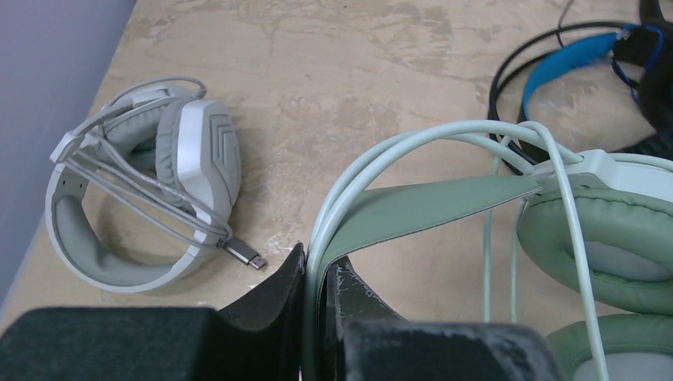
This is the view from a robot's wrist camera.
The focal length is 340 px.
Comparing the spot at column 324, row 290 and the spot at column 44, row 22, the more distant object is the spot at column 44, row 22.
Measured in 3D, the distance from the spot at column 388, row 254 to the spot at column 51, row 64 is 473 millimetres.
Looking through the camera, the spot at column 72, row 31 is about 443 millimetres away.
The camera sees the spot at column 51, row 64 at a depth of 422 millimetres.
